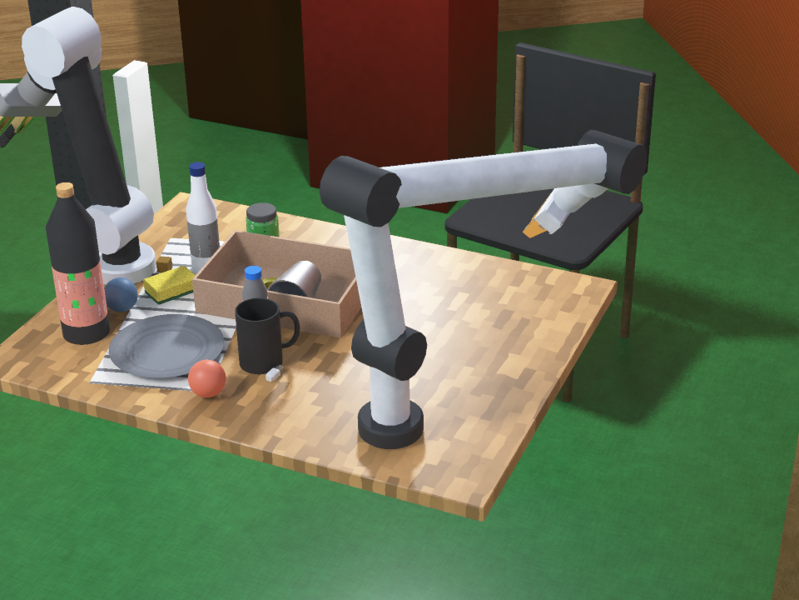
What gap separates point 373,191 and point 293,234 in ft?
3.122

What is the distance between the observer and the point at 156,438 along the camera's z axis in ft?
13.175

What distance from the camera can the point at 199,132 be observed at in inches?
222.56

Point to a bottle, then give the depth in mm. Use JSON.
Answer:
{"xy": [76, 270], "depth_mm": 2666}

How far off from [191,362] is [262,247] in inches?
14.27

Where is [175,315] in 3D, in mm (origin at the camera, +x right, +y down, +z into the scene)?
(-429, 29, 2806)

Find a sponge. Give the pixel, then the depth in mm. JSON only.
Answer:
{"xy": [169, 285], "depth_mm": 2868}

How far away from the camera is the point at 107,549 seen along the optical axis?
3637 millimetres

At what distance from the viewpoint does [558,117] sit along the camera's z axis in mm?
4184

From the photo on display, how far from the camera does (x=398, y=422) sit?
246.9cm

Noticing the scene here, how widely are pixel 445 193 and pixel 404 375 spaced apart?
12.82 inches

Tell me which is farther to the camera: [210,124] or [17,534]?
[210,124]

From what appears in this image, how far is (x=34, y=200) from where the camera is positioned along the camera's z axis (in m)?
5.197

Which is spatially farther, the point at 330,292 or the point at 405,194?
the point at 330,292

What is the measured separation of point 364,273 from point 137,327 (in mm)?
666

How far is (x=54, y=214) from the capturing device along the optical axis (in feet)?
8.638

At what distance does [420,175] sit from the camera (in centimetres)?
223.4

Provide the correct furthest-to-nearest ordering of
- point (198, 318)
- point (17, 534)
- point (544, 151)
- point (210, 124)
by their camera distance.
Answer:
point (210, 124)
point (17, 534)
point (198, 318)
point (544, 151)

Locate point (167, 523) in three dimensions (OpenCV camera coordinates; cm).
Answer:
(-58.7, 56.5, 371.6)
